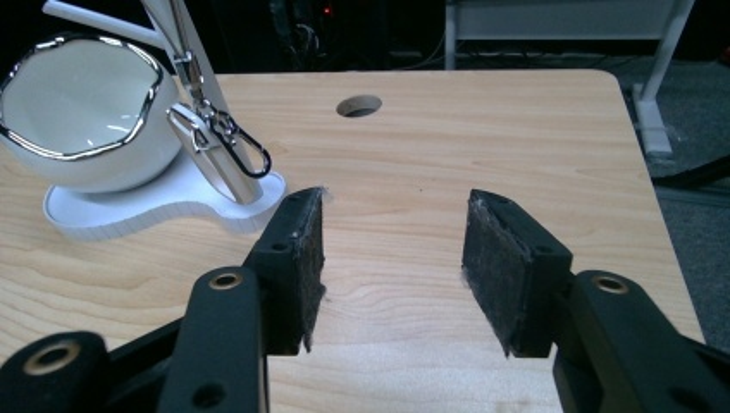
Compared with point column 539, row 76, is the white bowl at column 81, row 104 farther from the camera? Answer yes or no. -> No.
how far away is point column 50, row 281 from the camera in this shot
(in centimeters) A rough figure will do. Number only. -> 28
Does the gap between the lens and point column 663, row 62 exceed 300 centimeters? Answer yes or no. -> No.
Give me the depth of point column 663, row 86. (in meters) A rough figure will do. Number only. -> 1.59
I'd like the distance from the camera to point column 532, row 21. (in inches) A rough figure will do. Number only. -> 55
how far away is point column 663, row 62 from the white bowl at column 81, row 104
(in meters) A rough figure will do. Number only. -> 1.68
